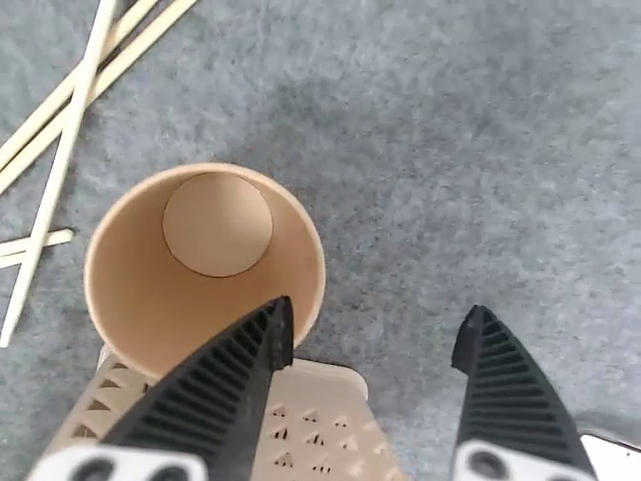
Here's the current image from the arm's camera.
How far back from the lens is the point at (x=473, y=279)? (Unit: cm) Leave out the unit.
25.7

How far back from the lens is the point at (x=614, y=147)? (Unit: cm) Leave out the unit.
25.6

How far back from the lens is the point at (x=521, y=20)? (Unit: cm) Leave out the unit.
23.1

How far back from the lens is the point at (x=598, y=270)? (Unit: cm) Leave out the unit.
27.1

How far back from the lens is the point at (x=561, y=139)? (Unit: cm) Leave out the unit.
24.9

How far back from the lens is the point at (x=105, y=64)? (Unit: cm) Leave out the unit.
20.0

